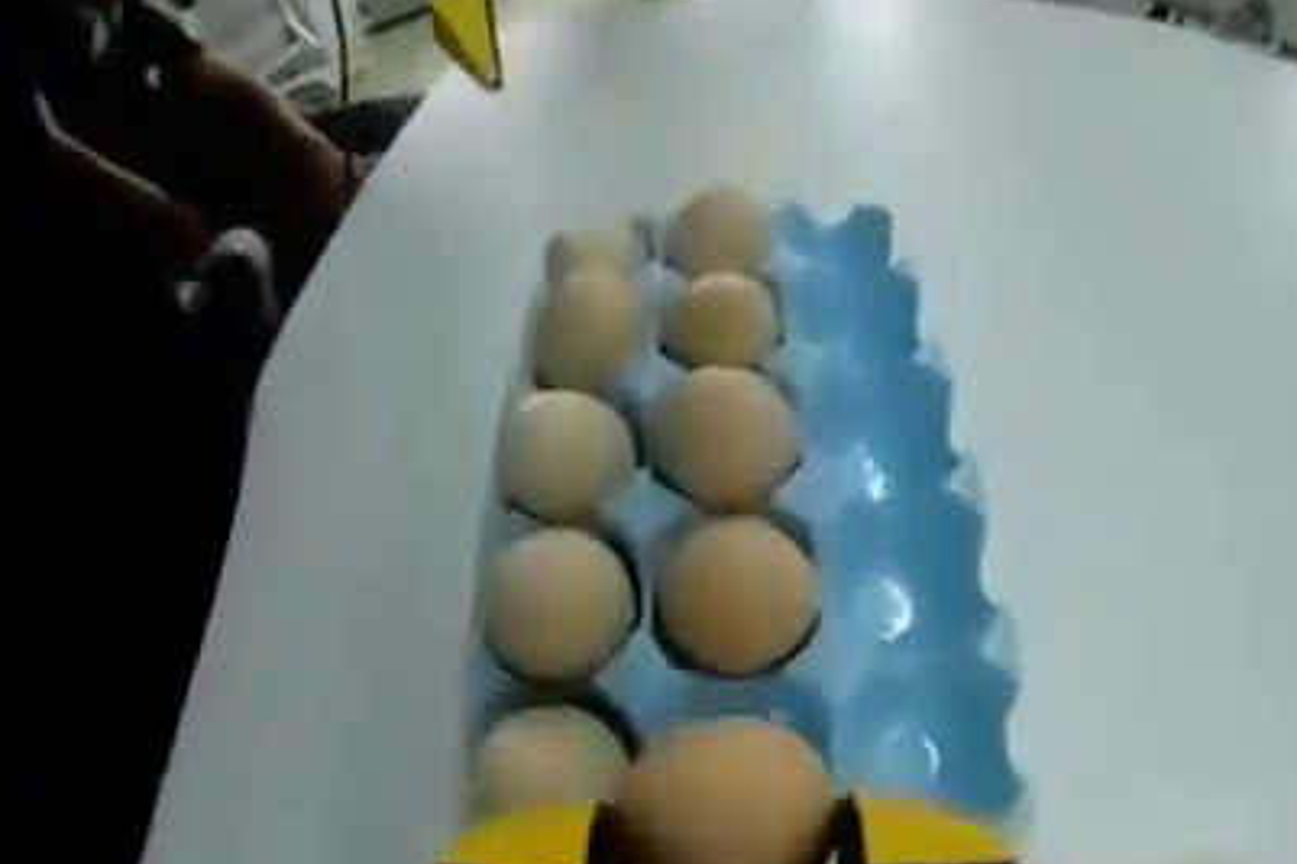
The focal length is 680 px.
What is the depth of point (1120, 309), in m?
0.260
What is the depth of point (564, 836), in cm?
8.9
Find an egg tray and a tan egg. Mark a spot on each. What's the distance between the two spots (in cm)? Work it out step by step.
Egg tray: pixel (900, 687), depth ≈ 16.5 cm
Tan egg: pixel (564, 609), depth ≈ 16.1 cm
Difference in the image plane ≈ 8.7 cm
Depth difference = 16.5 - 16.1 = 0.4 cm
Total distance = √(difference in the image plane² + depth difference²) = √(8.7² + 0.4²) = 8.7 cm
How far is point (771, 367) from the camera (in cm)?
20.5
